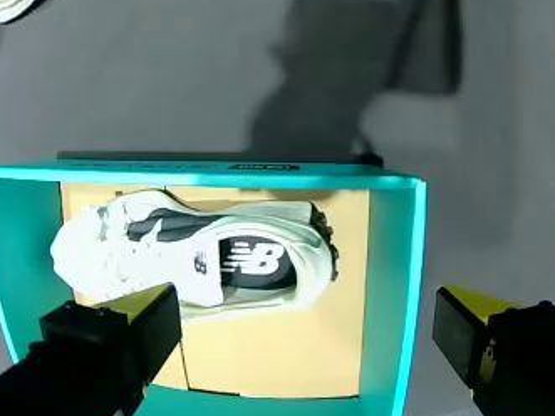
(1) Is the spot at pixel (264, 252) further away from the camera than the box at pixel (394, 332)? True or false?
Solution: true
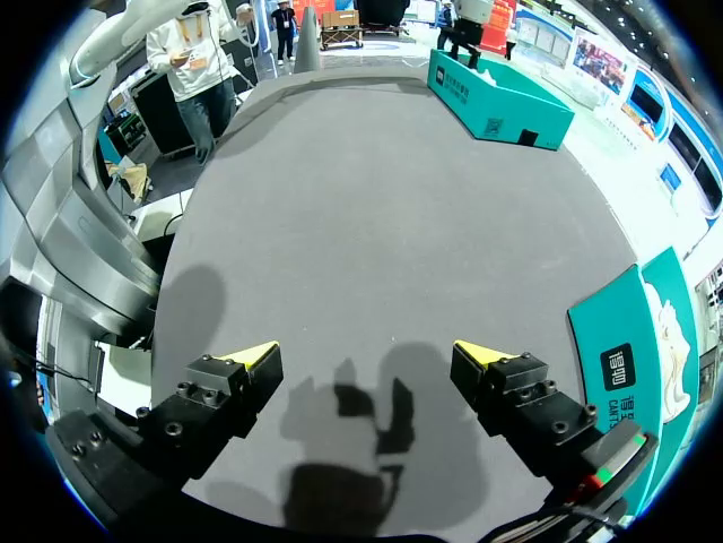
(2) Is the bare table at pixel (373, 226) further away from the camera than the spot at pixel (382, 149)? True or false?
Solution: false
